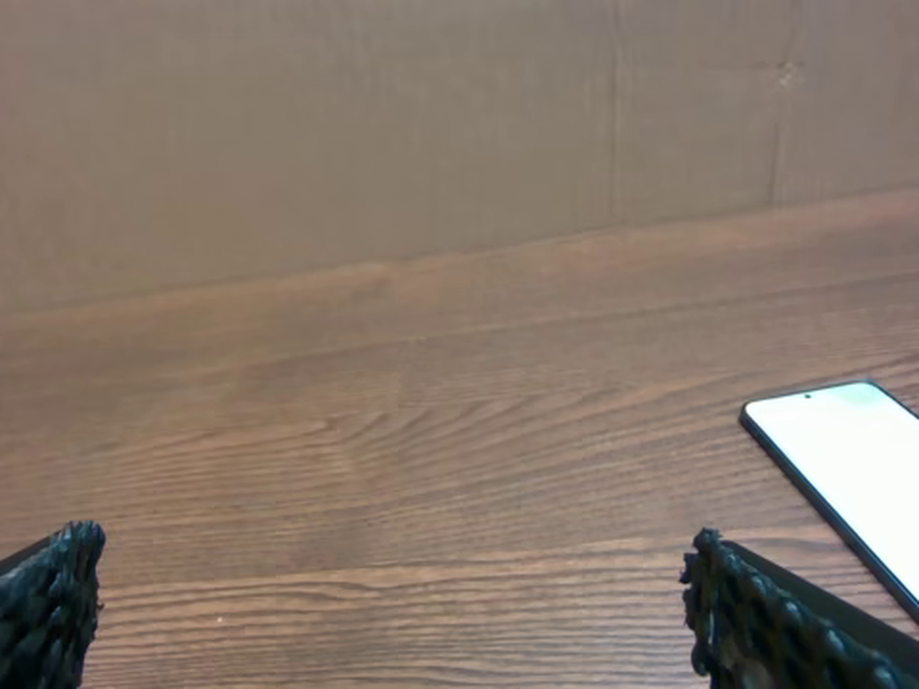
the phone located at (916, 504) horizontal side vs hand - Right
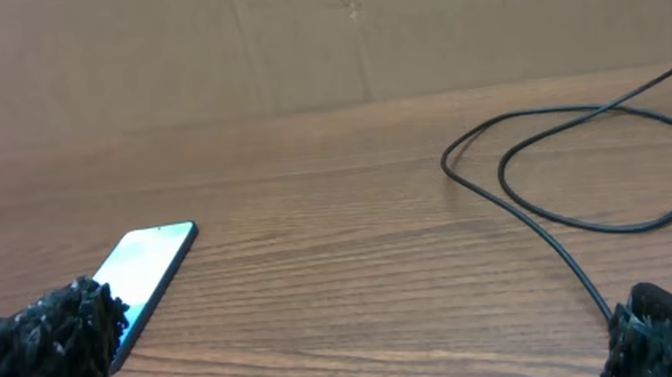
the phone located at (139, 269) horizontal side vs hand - Left
